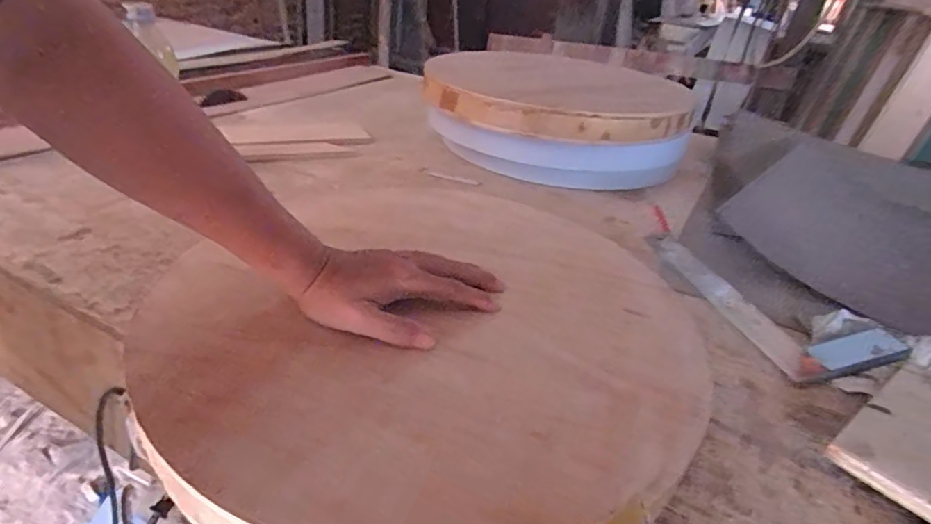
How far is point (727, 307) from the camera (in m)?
0.610
